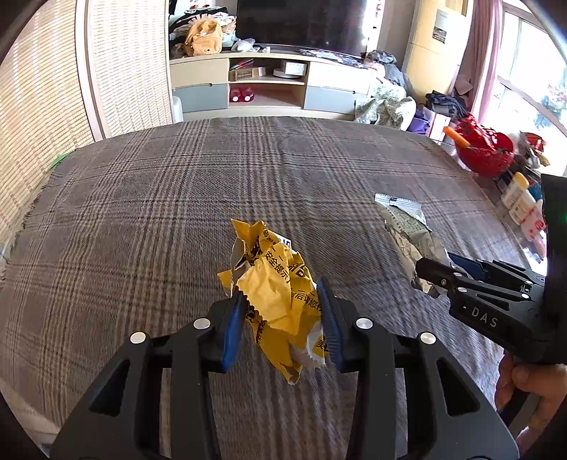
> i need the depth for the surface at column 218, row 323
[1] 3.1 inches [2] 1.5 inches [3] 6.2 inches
1
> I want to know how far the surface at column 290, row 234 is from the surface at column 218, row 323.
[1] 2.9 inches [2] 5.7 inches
2
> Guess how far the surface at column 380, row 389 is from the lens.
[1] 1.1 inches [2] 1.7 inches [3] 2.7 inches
2
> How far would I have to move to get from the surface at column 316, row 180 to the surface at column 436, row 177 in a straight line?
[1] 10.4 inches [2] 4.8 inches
1
